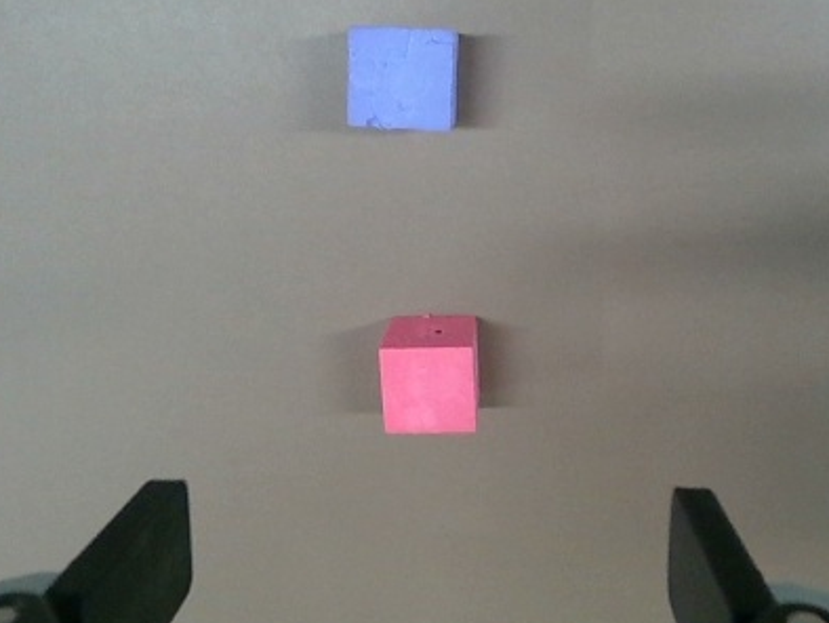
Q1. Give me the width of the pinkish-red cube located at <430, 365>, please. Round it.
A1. Approx. 6 cm

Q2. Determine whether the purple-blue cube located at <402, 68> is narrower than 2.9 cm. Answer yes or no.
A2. No

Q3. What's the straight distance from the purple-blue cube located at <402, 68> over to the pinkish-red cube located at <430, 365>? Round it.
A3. Approx. 19 cm

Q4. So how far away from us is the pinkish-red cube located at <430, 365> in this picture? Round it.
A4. Approx. 52 cm

